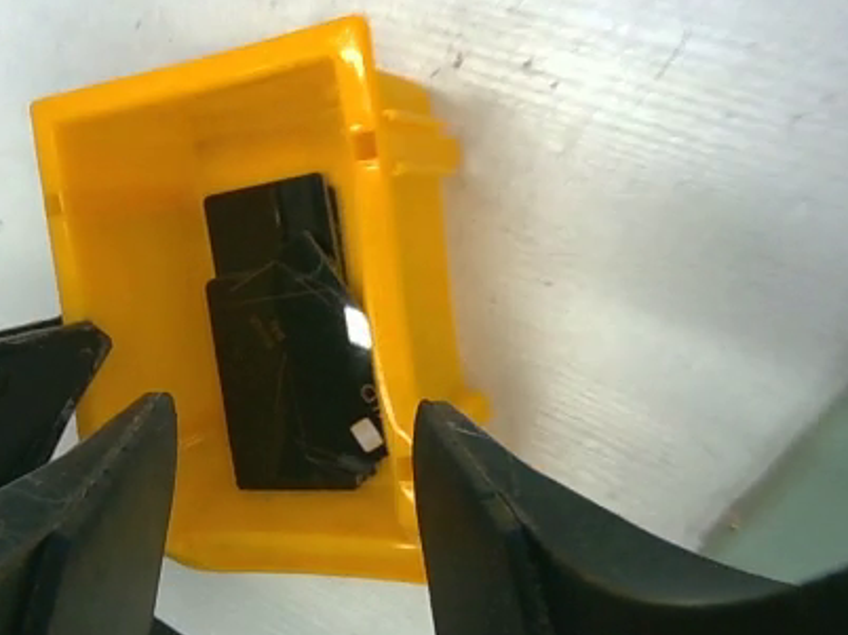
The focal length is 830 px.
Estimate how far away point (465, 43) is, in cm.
28.4
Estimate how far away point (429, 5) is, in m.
0.288
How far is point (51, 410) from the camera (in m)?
0.255
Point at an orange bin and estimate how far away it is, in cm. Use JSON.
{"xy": [136, 148], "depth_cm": 28.8}
